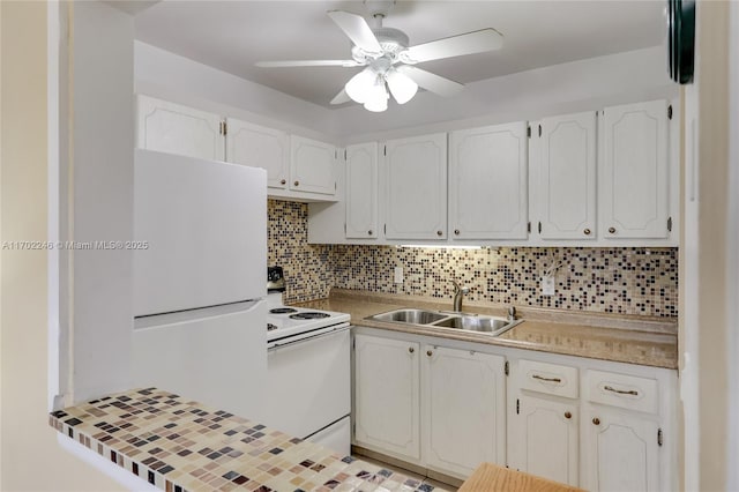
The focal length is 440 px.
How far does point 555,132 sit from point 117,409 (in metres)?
2.41

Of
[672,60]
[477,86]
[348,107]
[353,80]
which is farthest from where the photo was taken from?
[348,107]

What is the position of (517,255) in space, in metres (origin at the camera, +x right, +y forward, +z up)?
(0.97, 2.91, -0.06)

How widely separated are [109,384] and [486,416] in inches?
76.4

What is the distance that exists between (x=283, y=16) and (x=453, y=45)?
90 cm

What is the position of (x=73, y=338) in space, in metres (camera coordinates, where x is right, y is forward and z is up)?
(-0.64, 0.96, -0.20)

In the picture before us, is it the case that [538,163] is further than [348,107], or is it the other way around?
[348,107]

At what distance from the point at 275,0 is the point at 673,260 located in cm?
242

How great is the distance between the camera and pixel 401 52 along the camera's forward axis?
1.83 meters

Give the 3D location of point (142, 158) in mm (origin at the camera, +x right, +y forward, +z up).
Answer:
(-758, 1483, 291)

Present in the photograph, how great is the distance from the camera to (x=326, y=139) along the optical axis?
3.22 m

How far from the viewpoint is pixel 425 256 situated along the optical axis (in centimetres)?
330

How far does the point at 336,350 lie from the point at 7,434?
171cm

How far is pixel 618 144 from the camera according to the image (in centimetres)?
231

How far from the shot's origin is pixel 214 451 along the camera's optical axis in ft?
2.43

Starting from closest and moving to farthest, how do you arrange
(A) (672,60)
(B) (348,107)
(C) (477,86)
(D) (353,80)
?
(A) (672,60), (D) (353,80), (C) (477,86), (B) (348,107)

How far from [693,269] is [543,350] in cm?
214

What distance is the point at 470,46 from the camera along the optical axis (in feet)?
5.46

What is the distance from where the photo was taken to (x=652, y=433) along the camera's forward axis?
1.99m

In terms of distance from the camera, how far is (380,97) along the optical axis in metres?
1.91

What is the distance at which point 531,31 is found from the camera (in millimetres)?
2244

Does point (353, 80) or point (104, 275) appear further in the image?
point (353, 80)

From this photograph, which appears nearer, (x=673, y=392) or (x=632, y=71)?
(x=673, y=392)
